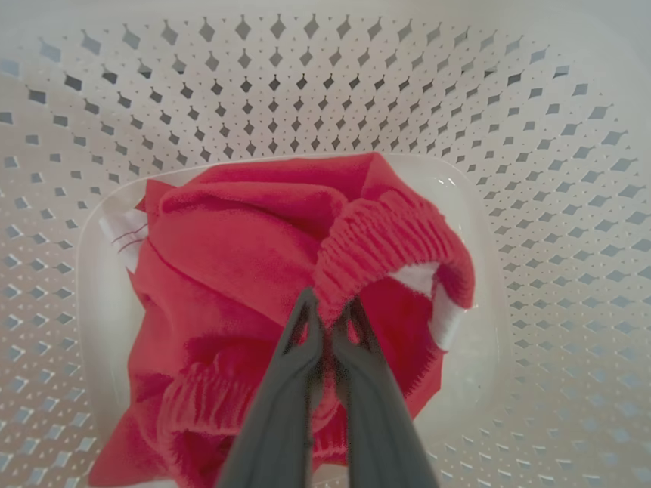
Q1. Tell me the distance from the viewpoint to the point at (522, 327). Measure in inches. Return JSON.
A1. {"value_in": 8.2}

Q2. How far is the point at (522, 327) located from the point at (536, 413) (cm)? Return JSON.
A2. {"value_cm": 4.7}

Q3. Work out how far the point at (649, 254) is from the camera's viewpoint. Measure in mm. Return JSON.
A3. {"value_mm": 151}

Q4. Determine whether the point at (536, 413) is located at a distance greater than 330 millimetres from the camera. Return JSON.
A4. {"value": false}

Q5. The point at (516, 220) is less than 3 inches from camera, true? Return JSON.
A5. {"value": false}

